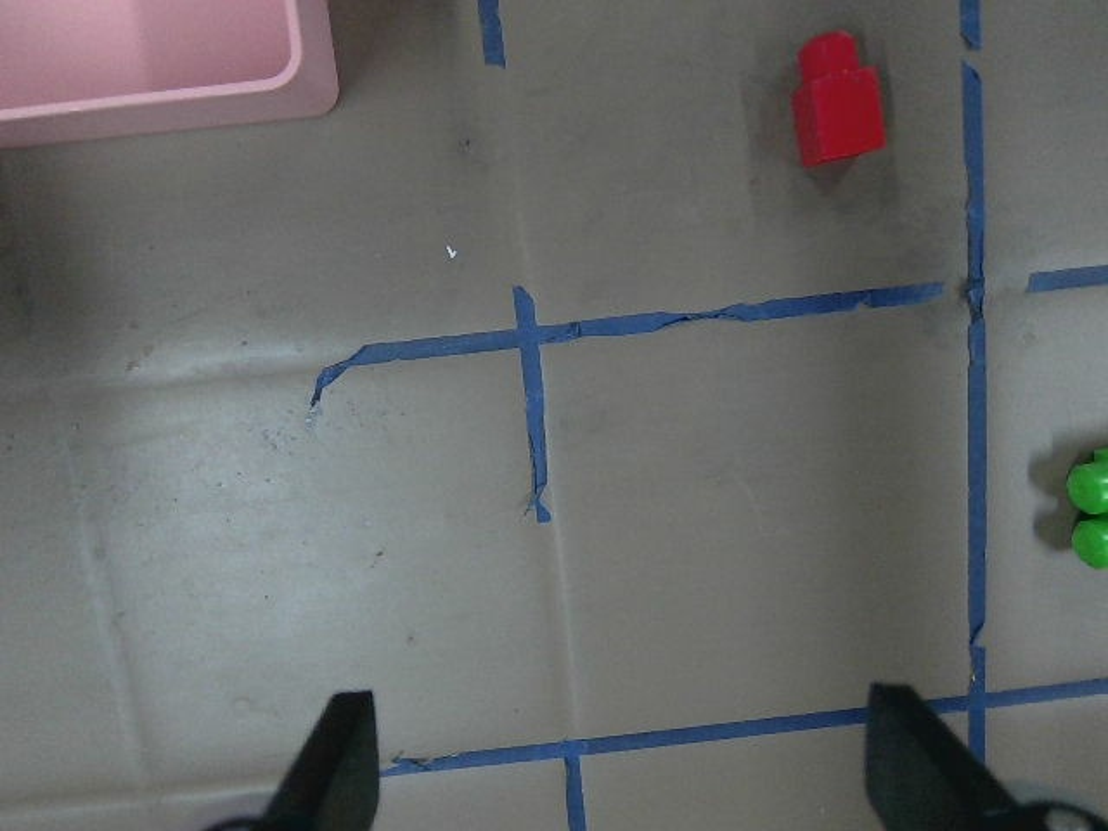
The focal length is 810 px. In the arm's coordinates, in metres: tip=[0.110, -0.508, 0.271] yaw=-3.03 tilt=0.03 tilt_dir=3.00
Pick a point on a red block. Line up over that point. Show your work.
Red block: at (837, 103)
Going straight down, the gripper lands at: (567, 462)
Gap right in the image ≈ 0.126 m
Gap up in the image ≈ 0.174 m
Image right, in the arm's axes = (cos(yaw), sin(yaw)) = (cos(-3.03), sin(-3.03)) = (-0.994, -0.111)
Image up, in the arm's axes = (-sin(yaw), cos(yaw)) = (0.111, -0.994)
Move = gap right × image right + gap up × image up = 0.126 × (-0.994, -0.111) + 0.174 × (0.111, -0.994) = (-0.106, -0.187) m
New position = tip + move = (0.110, -0.508) + (-0.106, -0.187) = (0.004, -0.695) m
Distance to move = √((-0.106)² + (-0.187)²) = 0.215 m
Lined up to begin with (within 0.02 m)? 0.215 ≥ 0.02, so no
